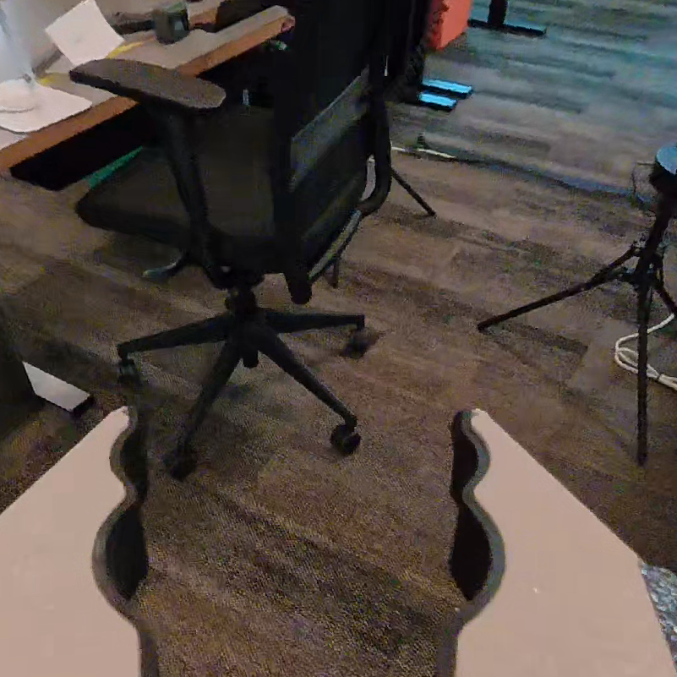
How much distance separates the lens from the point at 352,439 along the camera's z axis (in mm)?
1580

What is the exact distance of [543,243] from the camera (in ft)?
7.86

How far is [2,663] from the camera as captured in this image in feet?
0.23

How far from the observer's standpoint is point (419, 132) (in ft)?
10.19

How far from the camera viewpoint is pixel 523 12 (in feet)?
14.67

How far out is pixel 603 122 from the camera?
10.551 feet

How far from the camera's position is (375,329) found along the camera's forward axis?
1996 millimetres
